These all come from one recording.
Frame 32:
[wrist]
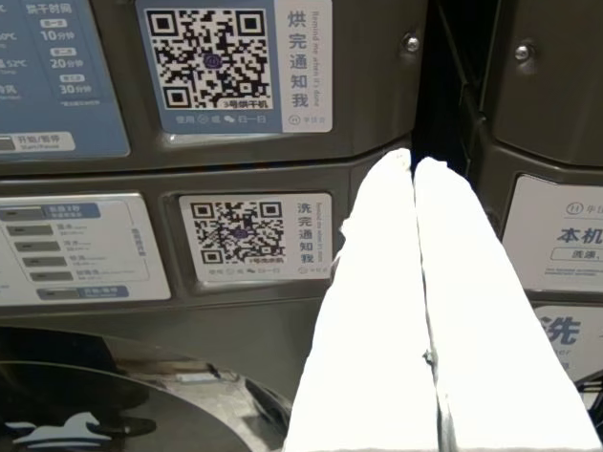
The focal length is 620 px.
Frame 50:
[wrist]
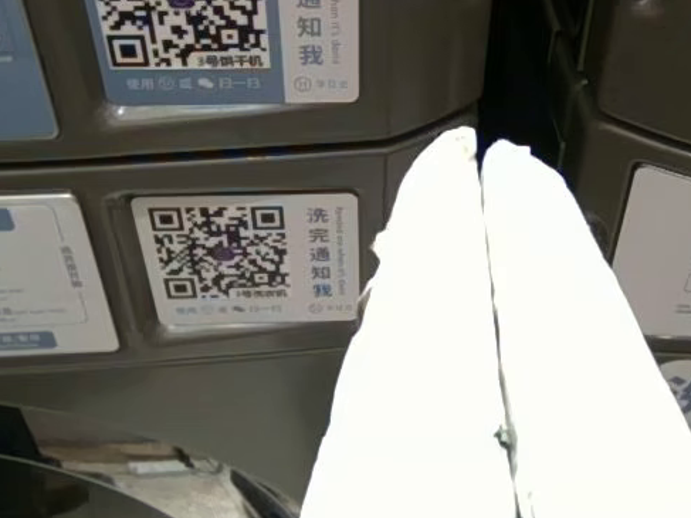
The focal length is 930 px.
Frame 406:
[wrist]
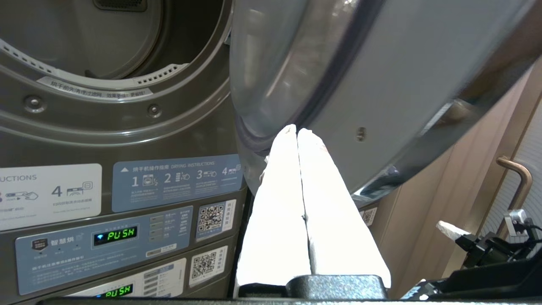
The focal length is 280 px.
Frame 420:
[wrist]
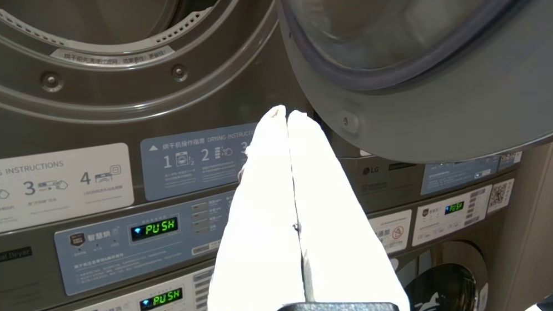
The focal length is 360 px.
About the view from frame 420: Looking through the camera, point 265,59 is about 55.6 cm away.
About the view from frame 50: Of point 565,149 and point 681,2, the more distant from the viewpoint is point 565,149.
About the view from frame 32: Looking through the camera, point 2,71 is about 33.8 cm away.
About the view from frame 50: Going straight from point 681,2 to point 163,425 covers 34.1 cm.
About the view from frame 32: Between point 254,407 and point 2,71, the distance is 38.4 cm.
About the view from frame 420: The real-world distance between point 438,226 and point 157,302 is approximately 66.5 cm.
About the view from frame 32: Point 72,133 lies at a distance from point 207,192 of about 8.6 cm.
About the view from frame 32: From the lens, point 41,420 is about 63.2 cm away.
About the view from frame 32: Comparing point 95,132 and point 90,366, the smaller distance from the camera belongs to point 95,132.
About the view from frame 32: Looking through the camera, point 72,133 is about 36.6 cm away.
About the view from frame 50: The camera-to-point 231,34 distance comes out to 34.7 cm.
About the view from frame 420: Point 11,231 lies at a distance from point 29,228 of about 1.9 cm.
